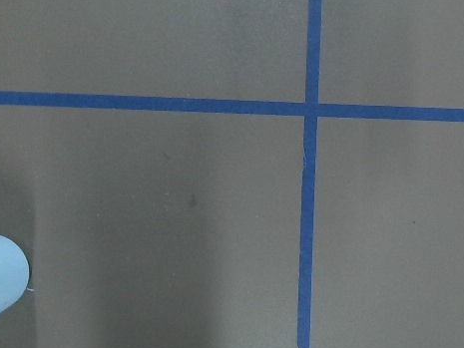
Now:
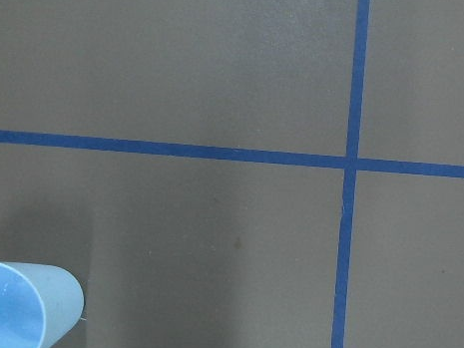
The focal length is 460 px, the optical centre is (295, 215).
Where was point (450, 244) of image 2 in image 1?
[421, 193]
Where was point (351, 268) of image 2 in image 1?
[316, 223]
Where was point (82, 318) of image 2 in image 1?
[28, 289]
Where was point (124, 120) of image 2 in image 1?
[60, 71]
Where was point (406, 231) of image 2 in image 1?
[374, 181]
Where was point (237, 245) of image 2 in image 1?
[192, 204]
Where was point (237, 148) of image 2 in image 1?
[187, 97]
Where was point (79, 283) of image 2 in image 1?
[23, 252]
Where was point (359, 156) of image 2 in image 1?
[320, 101]
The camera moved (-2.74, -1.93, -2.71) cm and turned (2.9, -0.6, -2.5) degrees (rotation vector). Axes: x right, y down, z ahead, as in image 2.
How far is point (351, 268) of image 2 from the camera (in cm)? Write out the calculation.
Match in image 1: (316, 223)
Lens distortion: small
Corrected for the turn = (316, 223) rotated by (-2.9, 0.6, 2.5) degrees = (320, 247)
Disparity in x = 320 − 351 = -31 px
Pixels from centre = 320 − 295 = 25 px
Depth = (focal length × move right − pixels from centre × move ahead) / disparity = (460 × (-2.74) − 25 × (-2.71)) / (-31) = (-1260.4 − (-67.75)) / (-31) = -1192.65 / (-31) = 38.5 cm
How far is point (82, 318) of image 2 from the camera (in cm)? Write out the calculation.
Match in image 1: (28, 289)
Lens distortion: small
Corrected for the turn = (28, 289) rotated by (-2.9, 0.6, 2.5) degrees = (29, 301)
Disparity in x = 29 − 82 = -53 px
Pixels from centre = 29 − 295 = -266 px
Depth = (focal length × move right − pixels from centre × move ahead) / disparity = (460 × (-2.74) − (-266) × (-2.71)) / (-53) = (-1260.4 − 720.86) / (-53) = -1981.26 / (-53) = 37.4 cm
